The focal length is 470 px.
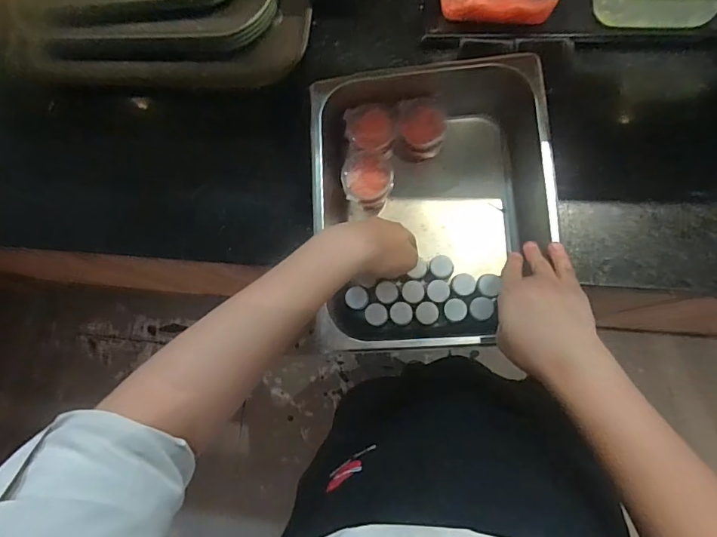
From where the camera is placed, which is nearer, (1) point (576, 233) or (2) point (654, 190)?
(1) point (576, 233)

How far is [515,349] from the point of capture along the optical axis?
40.9 centimetres

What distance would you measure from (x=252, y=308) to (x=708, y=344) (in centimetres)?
141.7

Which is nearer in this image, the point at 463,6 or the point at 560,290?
the point at 560,290

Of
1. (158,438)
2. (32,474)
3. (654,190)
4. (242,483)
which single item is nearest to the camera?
(32,474)

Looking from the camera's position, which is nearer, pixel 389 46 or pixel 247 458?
pixel 389 46

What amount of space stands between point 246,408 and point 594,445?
1.243 metres

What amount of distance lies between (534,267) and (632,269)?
173 mm

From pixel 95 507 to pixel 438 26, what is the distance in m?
0.655

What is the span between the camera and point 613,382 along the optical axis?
0.365m

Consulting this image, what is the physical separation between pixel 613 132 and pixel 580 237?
296 mm

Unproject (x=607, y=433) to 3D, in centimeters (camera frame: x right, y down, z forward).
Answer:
(18.7, 12.4, 35.2)

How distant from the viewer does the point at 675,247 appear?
55.7cm

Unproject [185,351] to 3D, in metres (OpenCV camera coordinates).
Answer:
(-0.131, 0.063, 0.355)

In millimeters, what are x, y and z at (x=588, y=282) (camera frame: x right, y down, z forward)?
(277, 17, 567)

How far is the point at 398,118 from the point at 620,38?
1.165 feet

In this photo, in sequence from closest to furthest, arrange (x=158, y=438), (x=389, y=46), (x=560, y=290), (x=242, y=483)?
(x=158, y=438), (x=560, y=290), (x=389, y=46), (x=242, y=483)

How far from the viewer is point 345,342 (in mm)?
496

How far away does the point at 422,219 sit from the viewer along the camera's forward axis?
1.954 ft

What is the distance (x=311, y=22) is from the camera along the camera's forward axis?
2.163 ft

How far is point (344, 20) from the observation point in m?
0.652

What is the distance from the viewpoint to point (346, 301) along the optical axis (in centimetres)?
53.9

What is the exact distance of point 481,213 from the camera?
592mm
